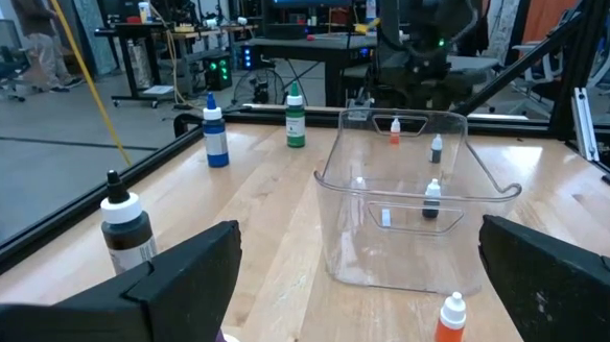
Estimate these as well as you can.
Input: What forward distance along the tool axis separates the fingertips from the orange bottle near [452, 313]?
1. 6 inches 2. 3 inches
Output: 2.
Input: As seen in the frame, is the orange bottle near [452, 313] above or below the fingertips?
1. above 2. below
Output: 2.
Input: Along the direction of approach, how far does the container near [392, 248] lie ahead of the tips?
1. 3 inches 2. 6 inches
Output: 2.
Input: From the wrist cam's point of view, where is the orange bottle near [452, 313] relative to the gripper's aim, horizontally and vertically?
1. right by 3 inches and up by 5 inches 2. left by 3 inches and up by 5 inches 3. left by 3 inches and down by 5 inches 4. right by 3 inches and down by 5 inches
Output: 4.
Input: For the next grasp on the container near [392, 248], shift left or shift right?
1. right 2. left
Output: 1.
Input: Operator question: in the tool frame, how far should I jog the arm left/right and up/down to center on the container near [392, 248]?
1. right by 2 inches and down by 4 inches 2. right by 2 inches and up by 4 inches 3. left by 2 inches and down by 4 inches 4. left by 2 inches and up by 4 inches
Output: 1.
